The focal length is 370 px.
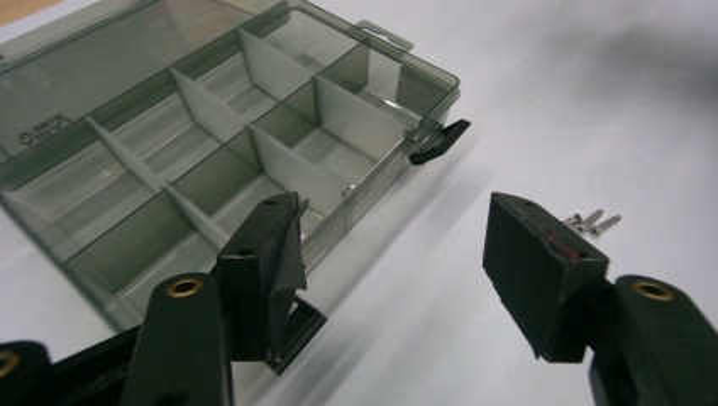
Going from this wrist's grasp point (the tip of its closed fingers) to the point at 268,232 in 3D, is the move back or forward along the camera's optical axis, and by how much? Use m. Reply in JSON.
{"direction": "back", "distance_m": 0.037}

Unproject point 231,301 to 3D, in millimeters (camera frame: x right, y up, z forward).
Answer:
(-25, -19, 71)

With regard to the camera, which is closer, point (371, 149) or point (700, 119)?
point (371, 149)

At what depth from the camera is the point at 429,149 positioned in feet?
0.59

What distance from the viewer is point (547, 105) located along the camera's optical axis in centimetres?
25.7

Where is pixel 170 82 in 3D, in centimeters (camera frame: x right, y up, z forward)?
(-10.6, 6.8, 20.4)

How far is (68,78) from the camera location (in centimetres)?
24.5

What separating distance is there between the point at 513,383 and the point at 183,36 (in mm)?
311

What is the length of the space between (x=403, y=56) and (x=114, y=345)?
20.1 centimetres

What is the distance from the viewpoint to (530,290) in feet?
0.26

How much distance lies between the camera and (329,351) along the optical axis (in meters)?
0.17

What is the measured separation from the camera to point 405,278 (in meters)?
0.19

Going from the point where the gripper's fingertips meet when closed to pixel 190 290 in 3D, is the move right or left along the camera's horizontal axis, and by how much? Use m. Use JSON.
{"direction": "left", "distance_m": 0.040}

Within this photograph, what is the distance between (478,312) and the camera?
0.586 feet

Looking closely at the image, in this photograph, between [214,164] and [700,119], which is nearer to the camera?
[214,164]

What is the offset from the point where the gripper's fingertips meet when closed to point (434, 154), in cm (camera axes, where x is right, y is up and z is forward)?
(2.7, 3.1, 6.5)

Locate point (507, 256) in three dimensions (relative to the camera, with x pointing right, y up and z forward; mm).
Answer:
(35, -12, 86)

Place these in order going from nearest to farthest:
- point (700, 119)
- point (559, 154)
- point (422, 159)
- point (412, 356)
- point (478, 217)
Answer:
point (412, 356)
point (422, 159)
point (478, 217)
point (559, 154)
point (700, 119)

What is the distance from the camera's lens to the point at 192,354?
52 millimetres

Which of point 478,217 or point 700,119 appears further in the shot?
point 700,119

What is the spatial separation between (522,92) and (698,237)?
137 millimetres

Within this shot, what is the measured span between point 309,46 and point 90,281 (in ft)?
0.65

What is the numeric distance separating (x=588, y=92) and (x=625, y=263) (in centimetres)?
13.7

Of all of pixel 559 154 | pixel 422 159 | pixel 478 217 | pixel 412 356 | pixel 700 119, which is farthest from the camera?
pixel 700 119

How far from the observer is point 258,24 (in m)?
0.23

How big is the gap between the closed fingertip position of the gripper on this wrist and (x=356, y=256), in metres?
0.08

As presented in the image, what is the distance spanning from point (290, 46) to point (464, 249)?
19.0 centimetres
